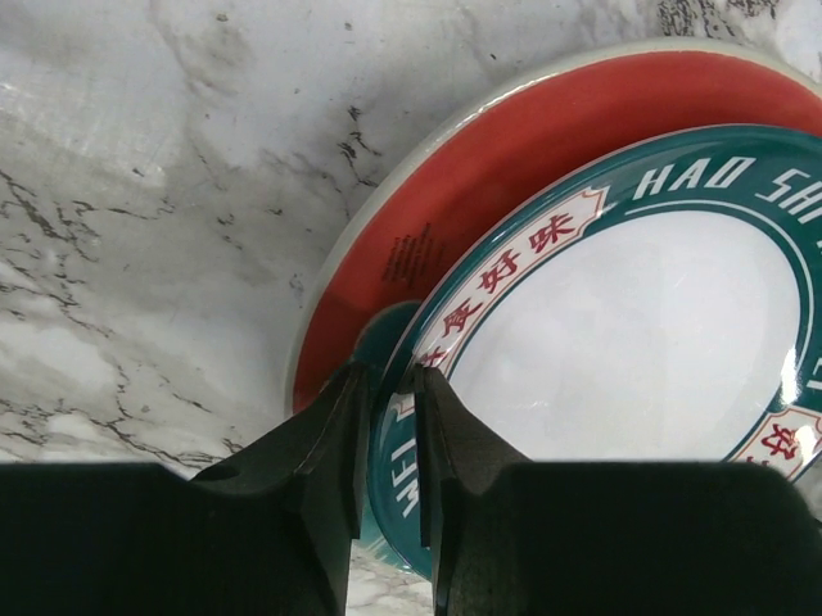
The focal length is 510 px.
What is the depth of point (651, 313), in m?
0.179
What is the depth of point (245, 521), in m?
0.047
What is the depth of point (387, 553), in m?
0.184
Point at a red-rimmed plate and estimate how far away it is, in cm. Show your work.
Pixel: (600, 102)
Edges: (314, 294), (765, 56)
Size in pixels = √((765 - 314)² + (294 - 56)²) = 510 px
True size ≈ 13.2 cm
Depth = focal length · true size / size in pixels = 510 · 13.2 / 510 = 13.2 cm
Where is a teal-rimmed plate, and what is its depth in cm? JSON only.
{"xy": [632, 320], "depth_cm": 17.8}
